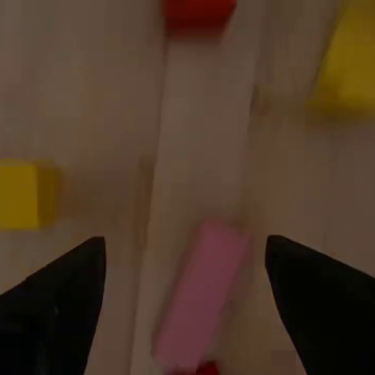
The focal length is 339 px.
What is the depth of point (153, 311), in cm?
18.7
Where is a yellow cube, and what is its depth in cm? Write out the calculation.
Pixel: (8, 195)
Endpoints: (15, 160), (15, 229)
Span in the image = 229 − 160 = 69 px
Physical span ≈ 3.2 cm
Depth = focal length × physical span / span in the image = 339 × 3.2 / 69 = 15.7 cm
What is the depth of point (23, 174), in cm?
15.2
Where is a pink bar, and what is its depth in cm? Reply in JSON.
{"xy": [197, 286], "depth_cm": 17.5}
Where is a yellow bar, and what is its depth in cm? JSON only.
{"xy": [357, 57], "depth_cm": 16.4}
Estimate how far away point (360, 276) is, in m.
0.07
